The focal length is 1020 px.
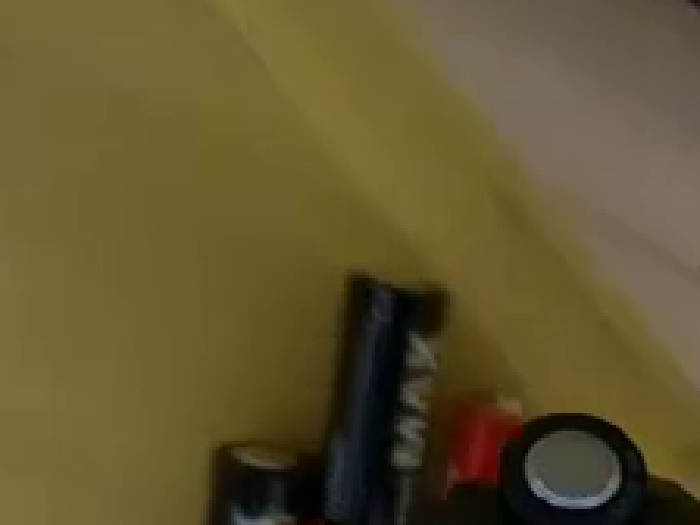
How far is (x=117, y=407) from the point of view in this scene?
0.150 m

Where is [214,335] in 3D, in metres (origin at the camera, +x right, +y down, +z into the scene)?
(-0.019, 0.011, 0.150)

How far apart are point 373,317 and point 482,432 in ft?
0.080

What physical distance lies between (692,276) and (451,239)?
37 mm

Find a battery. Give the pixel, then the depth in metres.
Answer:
(570,482), 0.092 metres

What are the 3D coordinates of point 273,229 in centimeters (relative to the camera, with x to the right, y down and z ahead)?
(-1.0, -0.4, 14.9)

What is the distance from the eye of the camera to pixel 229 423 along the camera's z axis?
151 millimetres

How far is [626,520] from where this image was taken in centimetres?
8.9

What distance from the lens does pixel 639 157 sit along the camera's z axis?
0.148 m

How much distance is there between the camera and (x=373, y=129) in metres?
0.148

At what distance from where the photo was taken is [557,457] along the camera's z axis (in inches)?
3.72

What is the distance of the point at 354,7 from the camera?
14.7cm

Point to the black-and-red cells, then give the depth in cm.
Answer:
(379, 426), 13.7 cm

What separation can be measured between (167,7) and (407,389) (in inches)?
2.45

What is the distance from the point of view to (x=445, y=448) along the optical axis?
0.149 metres
